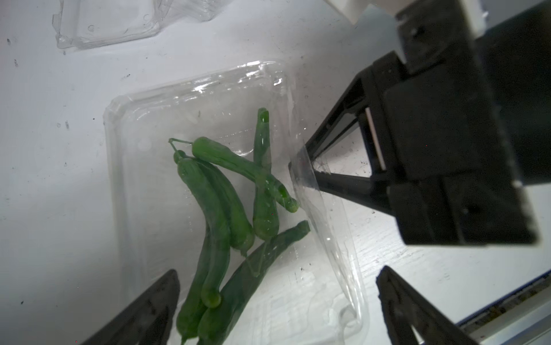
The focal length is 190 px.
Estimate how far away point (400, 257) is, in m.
0.188
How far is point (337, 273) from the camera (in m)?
0.187
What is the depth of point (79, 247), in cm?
20.1
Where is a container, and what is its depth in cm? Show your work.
Position in the image: (90, 23)
Edges: (52, 24), (161, 24)
Apparent size = 161 − 52 = 109 px
Physical size ≈ 14.8 cm
Distance = focal length × physical size ÷ apparent size = 190 × 14.8 ÷ 109 = 25.8 cm
